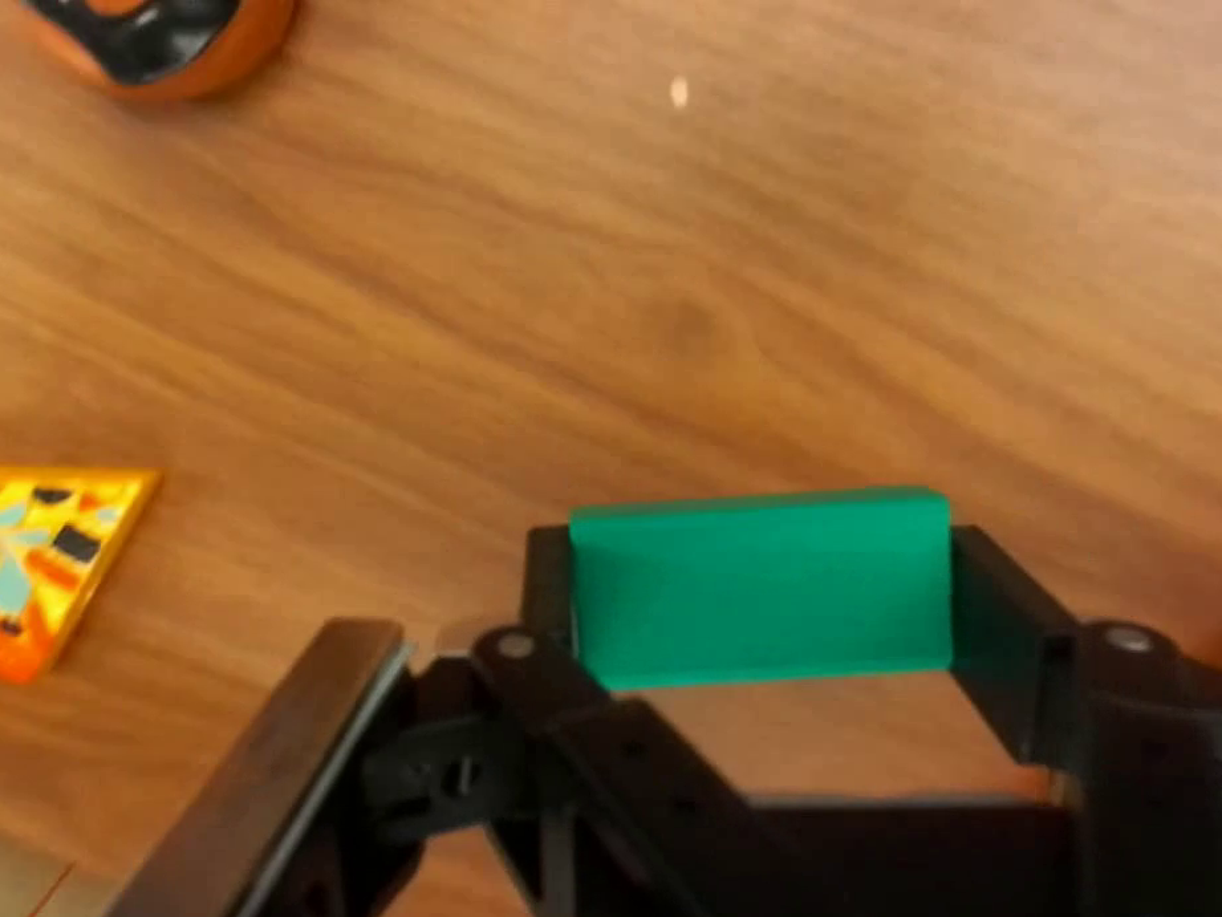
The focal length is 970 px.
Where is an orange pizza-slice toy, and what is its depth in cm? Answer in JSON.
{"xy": [1, 535], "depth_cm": 24.3}
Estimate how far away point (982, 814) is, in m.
0.096
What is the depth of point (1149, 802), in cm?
8.8
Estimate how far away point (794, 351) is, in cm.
22.2
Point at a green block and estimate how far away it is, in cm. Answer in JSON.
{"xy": [745, 588], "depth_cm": 15.6}
